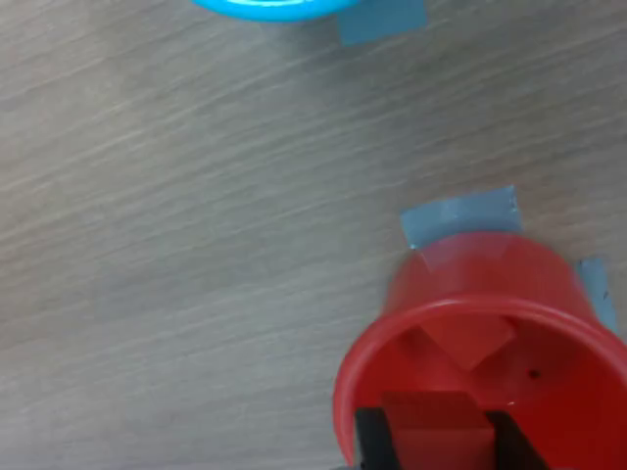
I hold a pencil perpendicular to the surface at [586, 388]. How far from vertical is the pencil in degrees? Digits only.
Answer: 87
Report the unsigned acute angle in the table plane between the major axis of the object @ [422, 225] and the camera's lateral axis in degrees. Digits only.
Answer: 17
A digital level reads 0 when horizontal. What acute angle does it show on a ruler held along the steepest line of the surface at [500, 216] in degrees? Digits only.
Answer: 1
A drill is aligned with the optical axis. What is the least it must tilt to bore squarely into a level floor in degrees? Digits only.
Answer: 26
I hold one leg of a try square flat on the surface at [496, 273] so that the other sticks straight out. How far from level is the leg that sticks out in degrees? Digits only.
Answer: 7
